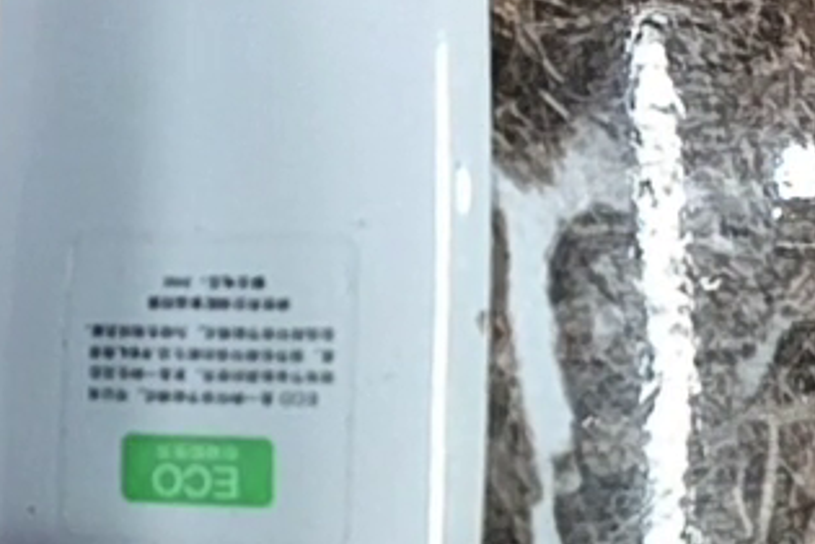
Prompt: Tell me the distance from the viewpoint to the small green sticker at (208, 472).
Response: 8.3 centimeters.

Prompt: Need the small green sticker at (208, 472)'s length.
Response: 1.5 centimeters.

